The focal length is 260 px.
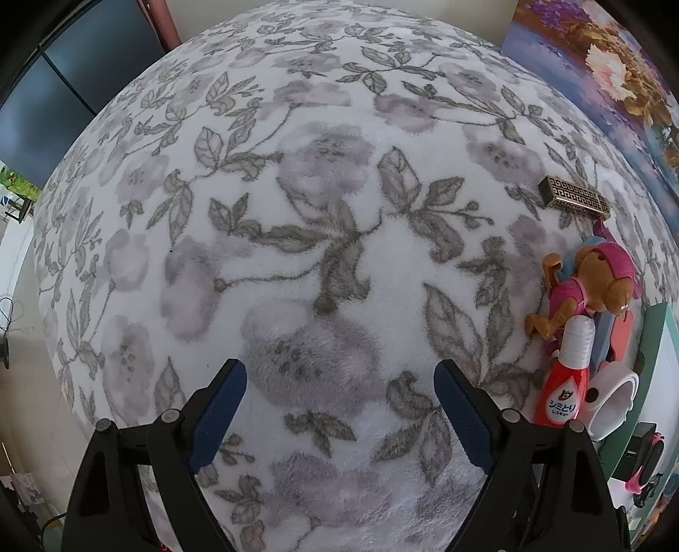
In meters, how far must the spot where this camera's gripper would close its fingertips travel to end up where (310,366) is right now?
0.01

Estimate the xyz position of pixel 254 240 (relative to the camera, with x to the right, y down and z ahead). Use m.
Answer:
(-0.048, -0.029, 0.144)

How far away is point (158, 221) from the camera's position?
15.3 cm

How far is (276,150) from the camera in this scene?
0.16m

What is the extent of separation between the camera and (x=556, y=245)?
132 mm

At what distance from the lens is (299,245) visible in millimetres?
141

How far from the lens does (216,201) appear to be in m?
0.15

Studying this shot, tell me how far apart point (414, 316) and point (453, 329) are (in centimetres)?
2.3

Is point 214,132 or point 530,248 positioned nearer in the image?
point 530,248

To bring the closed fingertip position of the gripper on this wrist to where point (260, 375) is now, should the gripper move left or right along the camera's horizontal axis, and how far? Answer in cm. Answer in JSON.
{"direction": "left", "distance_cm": 4.1}

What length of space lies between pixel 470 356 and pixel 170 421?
0.14 meters

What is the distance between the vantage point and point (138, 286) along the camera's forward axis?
143mm

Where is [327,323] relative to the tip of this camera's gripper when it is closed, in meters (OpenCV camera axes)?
(-0.005, -0.019, 0.001)

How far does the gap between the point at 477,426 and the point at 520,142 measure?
22.0cm

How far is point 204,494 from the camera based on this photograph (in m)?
0.11

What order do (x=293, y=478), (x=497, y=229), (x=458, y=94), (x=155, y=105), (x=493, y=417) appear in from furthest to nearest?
(x=155, y=105), (x=458, y=94), (x=497, y=229), (x=293, y=478), (x=493, y=417)

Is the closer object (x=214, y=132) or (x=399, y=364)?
(x=399, y=364)

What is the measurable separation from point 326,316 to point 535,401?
0.14 meters

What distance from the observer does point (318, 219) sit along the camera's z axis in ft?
0.47

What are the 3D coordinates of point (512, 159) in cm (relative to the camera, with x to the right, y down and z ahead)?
(13.4, -10.2, 14.8)

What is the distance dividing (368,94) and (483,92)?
122mm

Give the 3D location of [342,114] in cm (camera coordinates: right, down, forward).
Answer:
(0.3, -13.3, 16.3)

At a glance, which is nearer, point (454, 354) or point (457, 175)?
point (454, 354)

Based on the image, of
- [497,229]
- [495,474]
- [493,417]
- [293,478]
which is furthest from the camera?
[497,229]

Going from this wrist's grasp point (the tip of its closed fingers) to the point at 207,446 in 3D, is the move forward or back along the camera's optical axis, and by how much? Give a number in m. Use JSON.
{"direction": "back", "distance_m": 0.065}

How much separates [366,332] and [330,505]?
4.03 inches

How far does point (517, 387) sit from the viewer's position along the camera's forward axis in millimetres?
117
